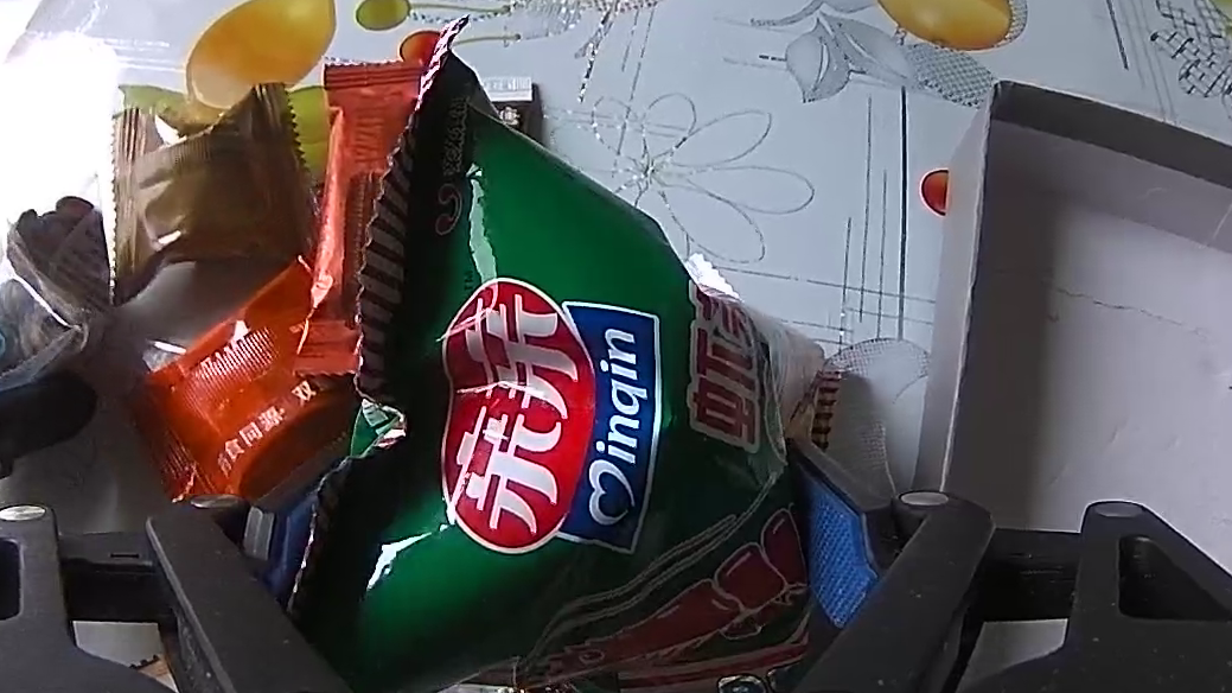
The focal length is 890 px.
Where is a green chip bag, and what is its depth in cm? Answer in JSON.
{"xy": [565, 504], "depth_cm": 10.0}
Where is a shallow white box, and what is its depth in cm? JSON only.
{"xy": [1170, 322], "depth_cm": 21.7}
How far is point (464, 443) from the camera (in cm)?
10.6
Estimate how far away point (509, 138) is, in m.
0.12
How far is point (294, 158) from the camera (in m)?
0.25
